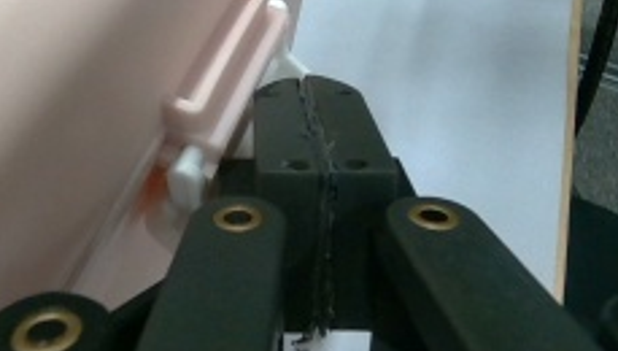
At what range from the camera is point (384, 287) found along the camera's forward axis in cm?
8.4

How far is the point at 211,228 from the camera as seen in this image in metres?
0.07

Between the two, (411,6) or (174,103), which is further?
(411,6)

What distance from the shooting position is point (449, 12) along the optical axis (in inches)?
12.44

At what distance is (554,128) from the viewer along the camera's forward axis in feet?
0.91

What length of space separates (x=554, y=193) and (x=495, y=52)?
0.08 meters

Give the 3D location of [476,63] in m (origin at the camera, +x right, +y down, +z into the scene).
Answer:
(0.083, -0.056, 0.295)

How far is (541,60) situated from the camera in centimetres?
30.4

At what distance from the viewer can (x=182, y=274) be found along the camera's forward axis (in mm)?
66

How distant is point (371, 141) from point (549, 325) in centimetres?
4.3

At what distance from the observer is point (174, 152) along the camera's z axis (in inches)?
3.58

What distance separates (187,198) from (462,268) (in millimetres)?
43

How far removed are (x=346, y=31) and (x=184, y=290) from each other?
0.25 metres

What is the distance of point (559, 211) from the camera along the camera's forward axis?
25.0cm

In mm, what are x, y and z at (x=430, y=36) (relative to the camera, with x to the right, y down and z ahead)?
(62, -71, 302)

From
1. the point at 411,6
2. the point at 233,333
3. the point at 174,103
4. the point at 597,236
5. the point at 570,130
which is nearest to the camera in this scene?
the point at 233,333

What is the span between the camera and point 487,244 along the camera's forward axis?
2.93 inches

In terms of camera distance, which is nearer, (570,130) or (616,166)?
(570,130)

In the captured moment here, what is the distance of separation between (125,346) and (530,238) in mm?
205

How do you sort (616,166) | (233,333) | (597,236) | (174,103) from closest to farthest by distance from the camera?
(233,333) → (174,103) → (597,236) → (616,166)

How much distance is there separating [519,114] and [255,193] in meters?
0.22

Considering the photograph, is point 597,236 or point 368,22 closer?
point 368,22

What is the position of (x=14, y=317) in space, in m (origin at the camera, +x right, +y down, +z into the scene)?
(-0.031, 0.015, 0.061)
